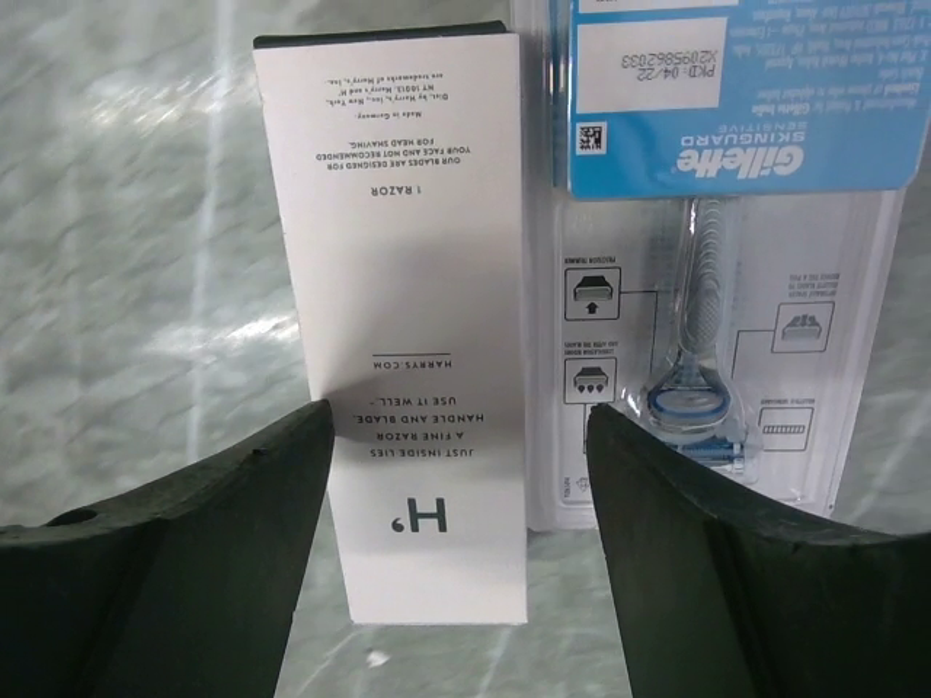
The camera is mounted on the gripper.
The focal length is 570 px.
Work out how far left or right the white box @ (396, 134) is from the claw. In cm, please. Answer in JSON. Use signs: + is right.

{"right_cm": -1.2}

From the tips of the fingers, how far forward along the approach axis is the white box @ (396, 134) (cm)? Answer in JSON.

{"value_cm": 2.8}

